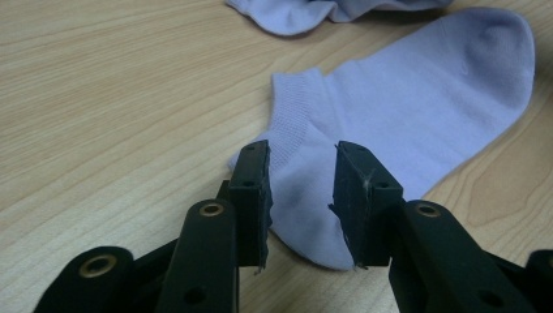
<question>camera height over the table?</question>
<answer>11.2 centimetres.</answer>
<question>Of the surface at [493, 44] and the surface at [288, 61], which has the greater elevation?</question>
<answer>The surface at [493, 44].</answer>
